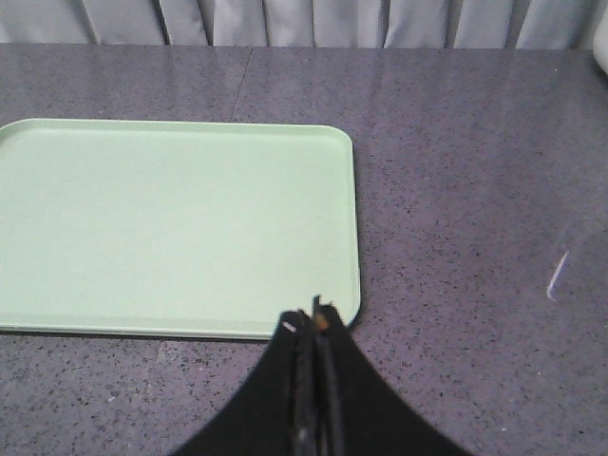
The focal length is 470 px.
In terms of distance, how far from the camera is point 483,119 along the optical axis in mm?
531

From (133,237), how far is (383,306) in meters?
0.21

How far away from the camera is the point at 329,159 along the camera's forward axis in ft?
1.55

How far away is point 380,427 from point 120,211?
0.39 meters

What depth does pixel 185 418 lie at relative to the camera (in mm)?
283

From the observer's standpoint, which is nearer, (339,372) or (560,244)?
(339,372)

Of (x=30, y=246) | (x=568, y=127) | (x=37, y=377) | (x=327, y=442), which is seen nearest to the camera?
(x=327, y=442)

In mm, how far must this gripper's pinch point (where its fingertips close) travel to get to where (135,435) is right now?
212

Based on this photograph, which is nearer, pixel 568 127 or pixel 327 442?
pixel 327 442

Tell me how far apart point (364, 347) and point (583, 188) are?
0.901 ft

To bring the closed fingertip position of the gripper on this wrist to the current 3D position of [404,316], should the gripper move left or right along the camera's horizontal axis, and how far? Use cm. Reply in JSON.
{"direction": "right", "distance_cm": 7.1}

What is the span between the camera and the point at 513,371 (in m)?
0.30

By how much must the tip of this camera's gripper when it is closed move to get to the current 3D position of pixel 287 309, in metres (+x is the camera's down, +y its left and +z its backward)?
(0.034, 0.013, -0.219)

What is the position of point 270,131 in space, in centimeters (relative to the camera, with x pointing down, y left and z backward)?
(-9.2, 3.3, -50.4)

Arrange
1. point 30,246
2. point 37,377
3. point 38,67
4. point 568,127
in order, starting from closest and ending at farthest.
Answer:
point 37,377
point 30,246
point 568,127
point 38,67

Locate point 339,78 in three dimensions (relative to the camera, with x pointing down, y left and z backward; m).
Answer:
(-0.180, -0.050, -0.610)

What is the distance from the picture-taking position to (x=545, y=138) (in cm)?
50.0

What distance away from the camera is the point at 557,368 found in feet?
1.00

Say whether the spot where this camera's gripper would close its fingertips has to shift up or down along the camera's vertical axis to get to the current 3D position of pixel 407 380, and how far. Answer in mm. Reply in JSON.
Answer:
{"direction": "down", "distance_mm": 72}

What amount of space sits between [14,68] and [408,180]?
1.807 feet

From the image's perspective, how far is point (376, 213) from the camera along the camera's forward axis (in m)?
0.41

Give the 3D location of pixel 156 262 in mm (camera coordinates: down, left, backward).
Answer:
(36, 114, -370)

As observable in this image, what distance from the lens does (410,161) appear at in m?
0.47

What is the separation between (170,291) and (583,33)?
65.9cm

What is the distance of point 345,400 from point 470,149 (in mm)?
456

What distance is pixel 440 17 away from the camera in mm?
646

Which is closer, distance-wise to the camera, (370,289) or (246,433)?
(246,433)
